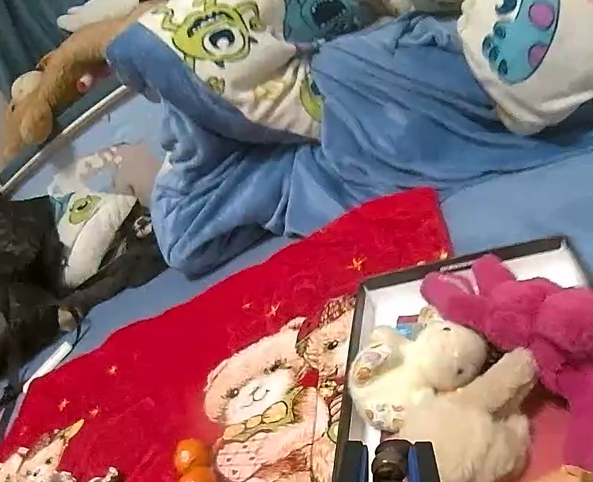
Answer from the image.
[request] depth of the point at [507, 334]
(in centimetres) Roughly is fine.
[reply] 24cm
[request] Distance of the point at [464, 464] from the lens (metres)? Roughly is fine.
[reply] 0.20m
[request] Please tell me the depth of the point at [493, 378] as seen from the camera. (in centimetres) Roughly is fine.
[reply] 22cm
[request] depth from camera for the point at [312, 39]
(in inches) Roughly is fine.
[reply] 32in
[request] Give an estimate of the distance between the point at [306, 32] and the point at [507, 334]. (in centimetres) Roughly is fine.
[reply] 73cm
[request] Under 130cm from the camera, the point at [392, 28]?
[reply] yes
